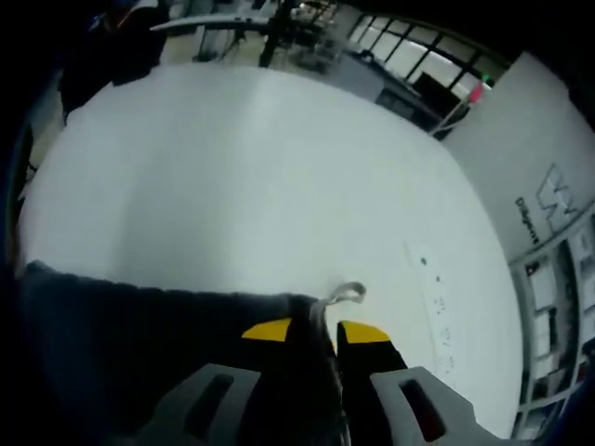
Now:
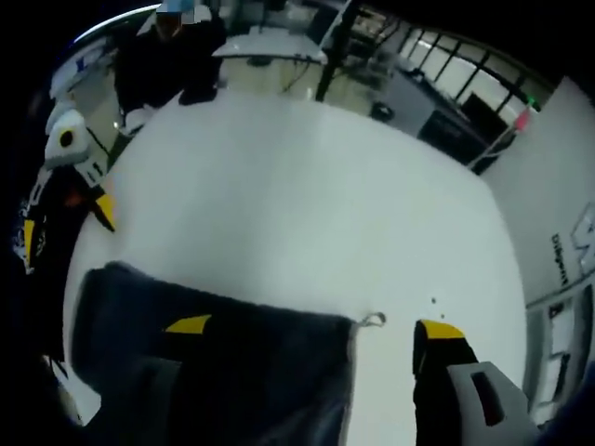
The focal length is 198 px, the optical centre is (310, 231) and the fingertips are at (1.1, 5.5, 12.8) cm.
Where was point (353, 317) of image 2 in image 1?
[315, 294]
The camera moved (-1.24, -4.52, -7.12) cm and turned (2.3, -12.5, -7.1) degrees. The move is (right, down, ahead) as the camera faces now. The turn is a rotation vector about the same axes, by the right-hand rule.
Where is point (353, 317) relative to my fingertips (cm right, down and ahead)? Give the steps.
Match in image 1: (315, 294)
Lens distortion: too large to triangulate
Estimated depth ≈ 21.8 cm
Right of the camera ≈ 5.3 cm
Down from the camera ≈ 10.3 cm
Offset = (right, down, depth) − fingertips = (5.3, 10.3, 21.8) − (1.1, 5.5, 12.8) = (4.2, 4.8, 9.0) cm
Is that point where the fingertips would close? no
